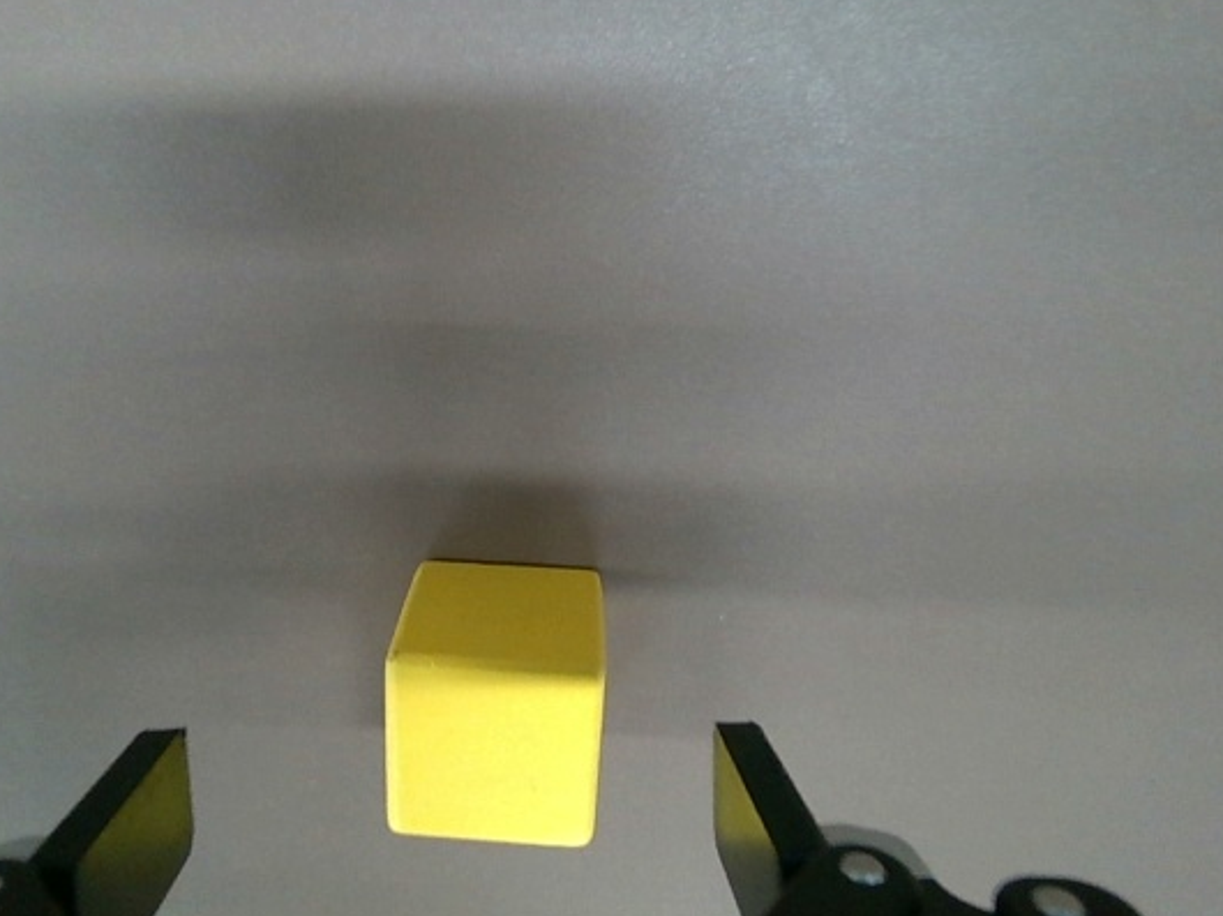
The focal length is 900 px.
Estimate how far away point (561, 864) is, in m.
0.27
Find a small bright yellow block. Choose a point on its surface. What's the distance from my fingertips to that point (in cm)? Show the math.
Where the fingertips would meet: at (451, 741), depth ≈ 16.4 cm
Small bright yellow block: at (497, 672), depth ≈ 19.8 cm
Forward = object depth - fingertip depth = 19.8 - 16.4 = 3.4 cm
Right of the fingertips ≈ 0.8 cm
Down from the fingertips ≈ -0.3 cm
Total distance = √(forward² + right² + down²) = √(3.4² + 0.8² + (-0.3)²) = 3.5 cm
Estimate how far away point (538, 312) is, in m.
0.22
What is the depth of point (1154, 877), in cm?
26.0
